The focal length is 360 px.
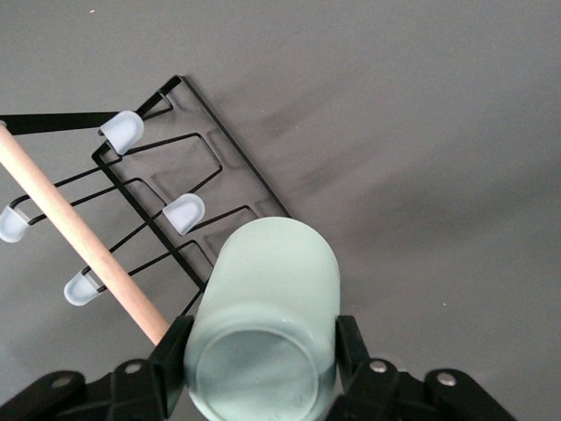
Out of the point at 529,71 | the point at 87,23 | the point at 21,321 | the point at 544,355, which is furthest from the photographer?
the point at 21,321

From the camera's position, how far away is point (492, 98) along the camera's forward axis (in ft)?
1.067

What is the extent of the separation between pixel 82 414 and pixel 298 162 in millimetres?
290

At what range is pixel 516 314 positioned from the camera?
37.7cm

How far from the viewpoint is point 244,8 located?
0.329 metres

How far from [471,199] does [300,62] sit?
21.4 centimetres

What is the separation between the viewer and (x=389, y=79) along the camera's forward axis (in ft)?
1.086

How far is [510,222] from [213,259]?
312mm

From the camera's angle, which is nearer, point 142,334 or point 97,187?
point 97,187

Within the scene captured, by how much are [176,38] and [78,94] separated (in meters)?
0.121

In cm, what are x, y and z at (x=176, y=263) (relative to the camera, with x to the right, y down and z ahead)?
(-11.8, 6.1, 40.4)

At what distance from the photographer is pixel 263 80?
344 millimetres

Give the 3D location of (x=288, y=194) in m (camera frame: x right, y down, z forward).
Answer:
(0.009, -0.016, 0.371)

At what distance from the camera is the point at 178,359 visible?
13.6cm

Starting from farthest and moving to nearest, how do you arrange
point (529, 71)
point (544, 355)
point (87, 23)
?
point (544, 355)
point (87, 23)
point (529, 71)

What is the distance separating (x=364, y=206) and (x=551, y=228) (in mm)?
185

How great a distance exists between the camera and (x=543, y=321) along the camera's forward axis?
14.80 inches

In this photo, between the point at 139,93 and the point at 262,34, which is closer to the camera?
the point at 262,34

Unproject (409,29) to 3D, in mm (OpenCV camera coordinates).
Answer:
(116, -163, 318)

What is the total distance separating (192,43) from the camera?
34.2 cm

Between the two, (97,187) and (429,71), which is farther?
(97,187)

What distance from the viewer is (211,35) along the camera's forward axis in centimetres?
33.9

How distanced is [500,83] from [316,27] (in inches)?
6.92
